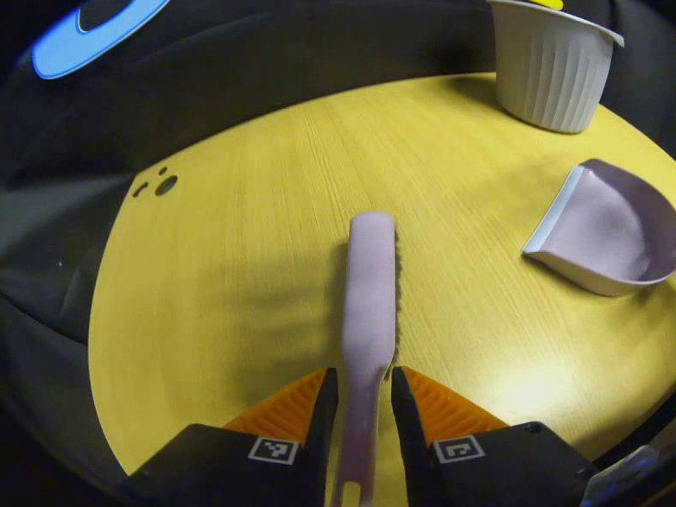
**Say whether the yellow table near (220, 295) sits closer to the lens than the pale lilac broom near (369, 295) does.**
nope

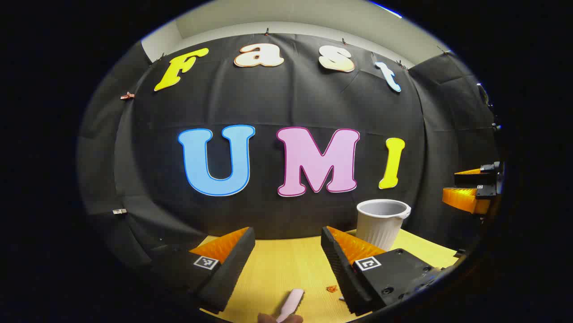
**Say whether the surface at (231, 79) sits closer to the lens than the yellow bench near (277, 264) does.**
nope

